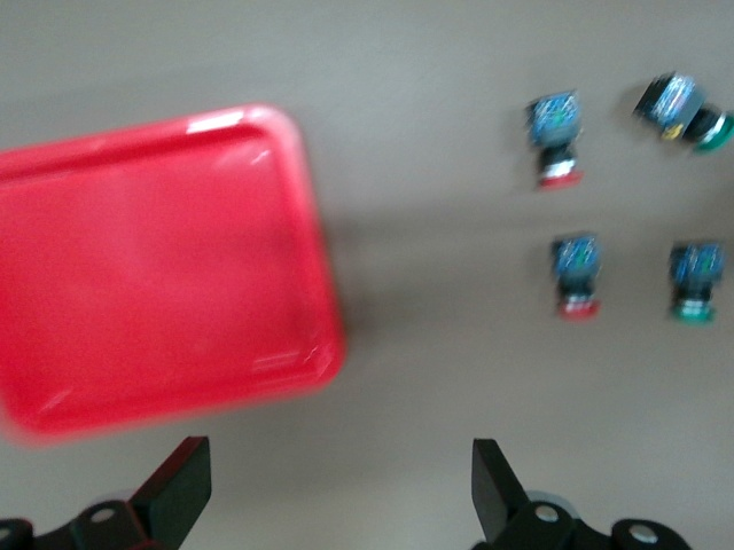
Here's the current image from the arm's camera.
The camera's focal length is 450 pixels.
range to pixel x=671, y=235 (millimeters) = 451
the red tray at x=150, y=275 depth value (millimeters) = 419
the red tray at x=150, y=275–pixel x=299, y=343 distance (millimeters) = 156
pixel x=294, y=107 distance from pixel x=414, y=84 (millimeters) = 109
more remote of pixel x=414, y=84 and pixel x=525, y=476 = pixel x=525, y=476
